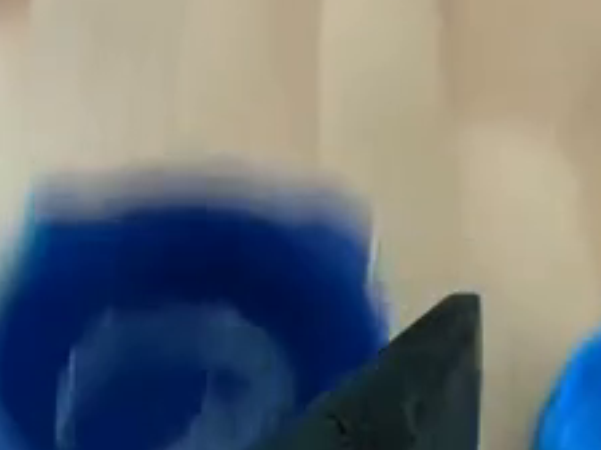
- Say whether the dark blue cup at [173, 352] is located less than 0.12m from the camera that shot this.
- No
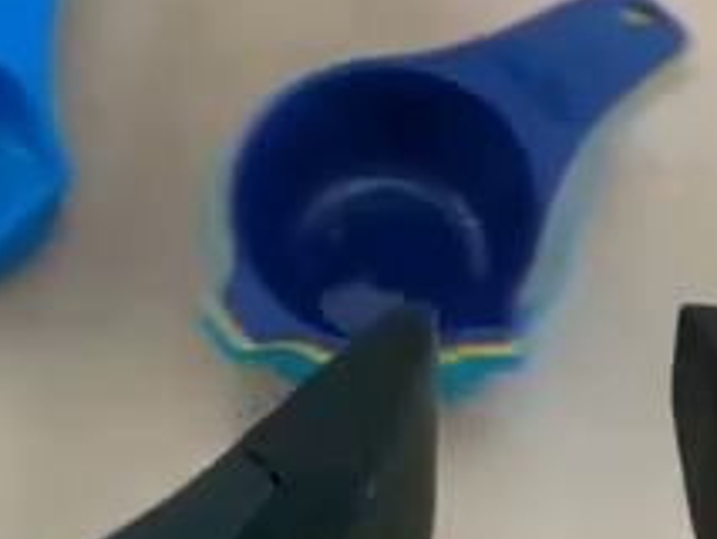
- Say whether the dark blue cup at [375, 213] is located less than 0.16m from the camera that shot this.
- No
